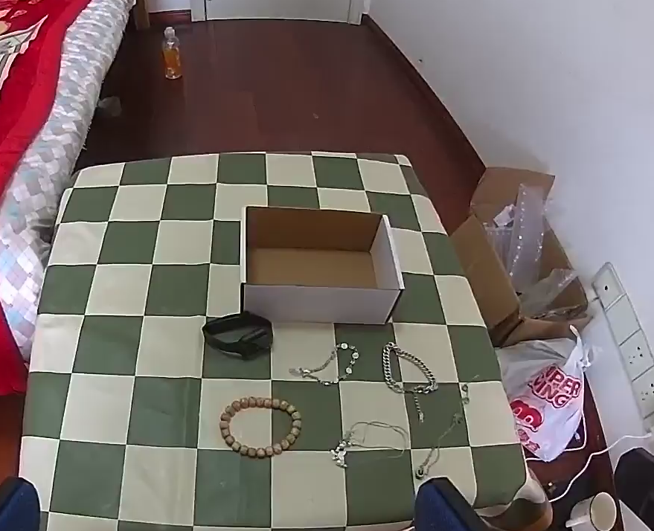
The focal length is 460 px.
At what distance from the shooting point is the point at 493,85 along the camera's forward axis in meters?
1.375

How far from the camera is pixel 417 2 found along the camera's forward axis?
1.784 metres

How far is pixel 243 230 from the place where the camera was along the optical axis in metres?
0.512

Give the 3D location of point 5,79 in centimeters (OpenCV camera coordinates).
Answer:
(-65.2, -44.7, 75.3)

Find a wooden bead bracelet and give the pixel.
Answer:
[260,427]

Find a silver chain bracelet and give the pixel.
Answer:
(408,371)

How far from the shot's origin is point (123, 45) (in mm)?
1922

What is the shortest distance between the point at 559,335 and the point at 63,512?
101.1cm

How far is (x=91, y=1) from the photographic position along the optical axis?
1.148 meters

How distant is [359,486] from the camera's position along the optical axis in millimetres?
418

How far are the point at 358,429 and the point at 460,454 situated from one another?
0.121 metres

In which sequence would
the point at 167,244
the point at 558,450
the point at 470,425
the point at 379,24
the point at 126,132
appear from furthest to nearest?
the point at 379,24
the point at 126,132
the point at 558,450
the point at 167,244
the point at 470,425

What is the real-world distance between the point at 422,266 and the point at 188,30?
2074 millimetres

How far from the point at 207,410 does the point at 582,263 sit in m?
1.004

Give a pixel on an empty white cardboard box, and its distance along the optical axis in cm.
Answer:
(322, 268), 58.5 cm

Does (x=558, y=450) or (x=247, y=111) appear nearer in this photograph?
(x=558, y=450)

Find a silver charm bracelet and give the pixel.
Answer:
(328, 363)

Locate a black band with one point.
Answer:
(236,333)

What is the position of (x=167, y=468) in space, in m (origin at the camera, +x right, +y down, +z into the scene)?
(-0.151, 0.197, 0.392)

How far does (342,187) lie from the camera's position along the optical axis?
699 millimetres

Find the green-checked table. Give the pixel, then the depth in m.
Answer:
(146,436), 0.408 m

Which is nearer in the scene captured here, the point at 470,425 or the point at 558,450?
the point at 470,425

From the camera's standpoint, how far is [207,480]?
0.393 metres
